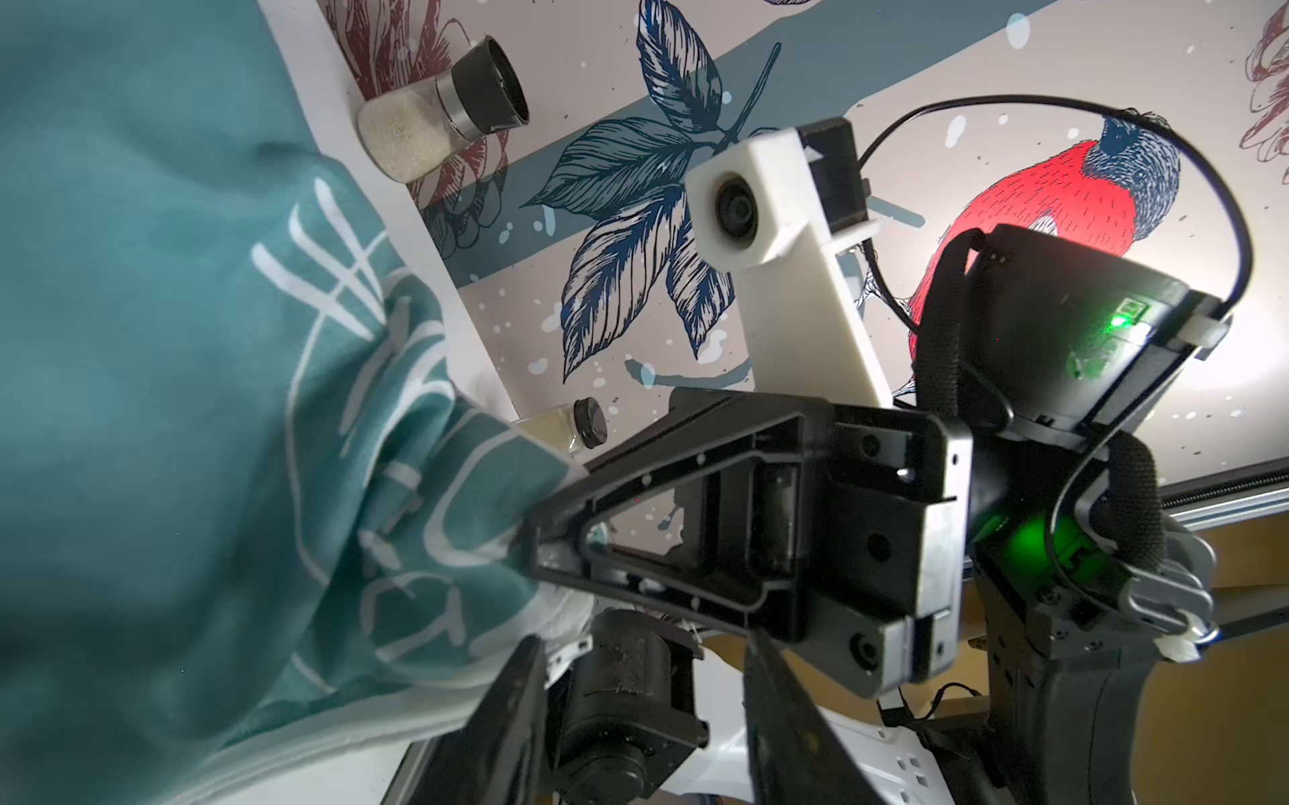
(1) Locate a shaker and estimate the distance from the camera (mm).
Solution: (x=418, y=132), 377 millimeters
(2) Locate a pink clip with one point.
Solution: not in this picture
